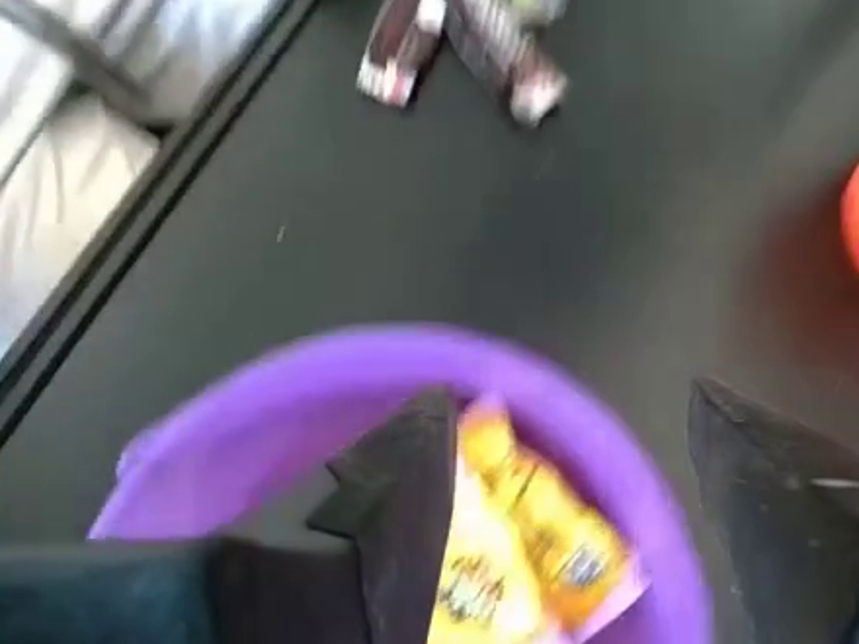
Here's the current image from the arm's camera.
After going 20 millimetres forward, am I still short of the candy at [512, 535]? Yes
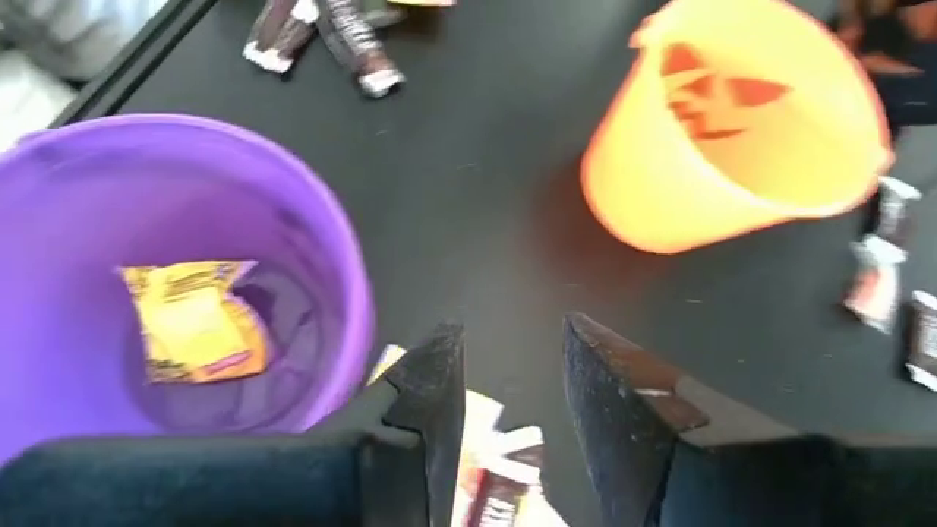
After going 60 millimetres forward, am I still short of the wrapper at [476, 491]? Yes
